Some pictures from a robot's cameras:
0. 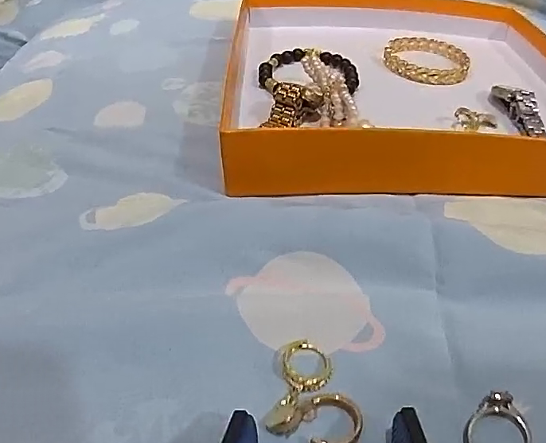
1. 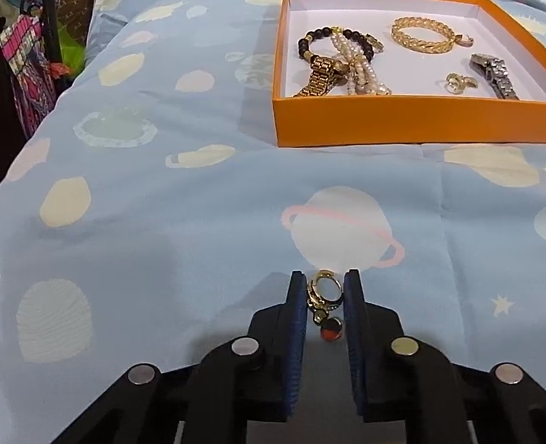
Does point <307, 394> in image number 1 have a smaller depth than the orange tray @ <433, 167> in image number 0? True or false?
true
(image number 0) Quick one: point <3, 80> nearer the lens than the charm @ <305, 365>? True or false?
false
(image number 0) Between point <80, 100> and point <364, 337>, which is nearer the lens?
point <364, 337>
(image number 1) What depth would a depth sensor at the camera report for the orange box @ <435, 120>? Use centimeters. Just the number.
15.3
